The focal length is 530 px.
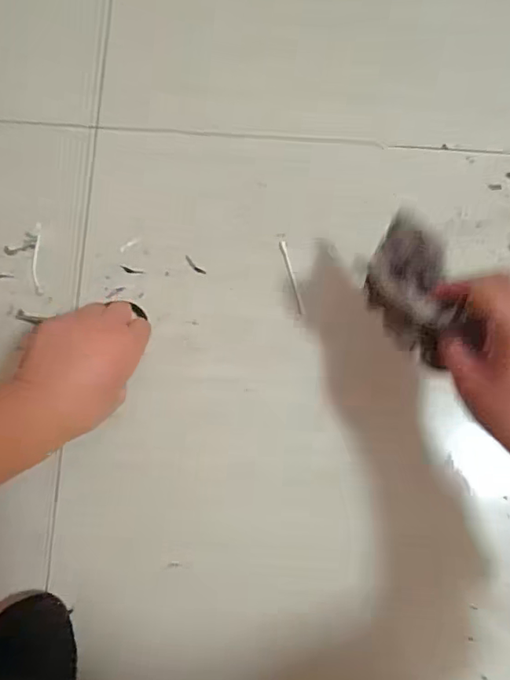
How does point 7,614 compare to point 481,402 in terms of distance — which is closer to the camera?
point 481,402

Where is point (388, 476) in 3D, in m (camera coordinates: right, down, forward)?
(0.131, 0.134, 0.511)

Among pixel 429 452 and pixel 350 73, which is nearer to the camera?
pixel 429 452

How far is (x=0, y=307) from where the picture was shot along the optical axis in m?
0.49

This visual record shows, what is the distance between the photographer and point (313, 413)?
1.658ft

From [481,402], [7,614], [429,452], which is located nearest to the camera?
[481,402]

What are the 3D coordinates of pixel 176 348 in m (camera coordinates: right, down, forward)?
(-0.073, 0.008, 0.491)

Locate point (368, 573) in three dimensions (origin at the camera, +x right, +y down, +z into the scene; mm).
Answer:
(109, 224, 499)

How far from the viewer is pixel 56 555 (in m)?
0.45

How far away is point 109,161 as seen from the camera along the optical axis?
0.52 m

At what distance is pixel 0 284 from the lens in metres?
0.49

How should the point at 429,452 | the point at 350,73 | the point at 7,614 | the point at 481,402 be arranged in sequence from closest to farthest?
the point at 481,402
the point at 7,614
the point at 429,452
the point at 350,73

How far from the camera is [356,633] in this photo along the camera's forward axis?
0.50 m

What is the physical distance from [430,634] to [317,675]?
0.391ft

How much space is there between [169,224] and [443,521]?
1.255 ft

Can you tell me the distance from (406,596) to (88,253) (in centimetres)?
44.3

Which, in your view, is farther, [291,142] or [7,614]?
[291,142]

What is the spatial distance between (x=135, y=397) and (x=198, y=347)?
75 mm

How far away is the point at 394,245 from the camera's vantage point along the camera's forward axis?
401 millimetres

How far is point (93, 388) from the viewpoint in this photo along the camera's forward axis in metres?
0.38

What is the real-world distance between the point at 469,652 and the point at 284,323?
334 millimetres

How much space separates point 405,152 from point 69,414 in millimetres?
386

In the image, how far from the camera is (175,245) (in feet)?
1.65
